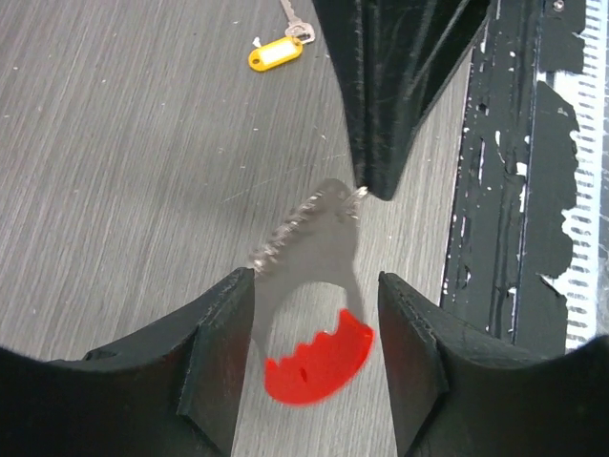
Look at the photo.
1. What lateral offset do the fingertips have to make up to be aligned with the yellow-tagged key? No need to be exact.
Left 37 mm.
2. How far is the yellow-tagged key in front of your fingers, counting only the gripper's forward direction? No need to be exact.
Approx. 258 mm.
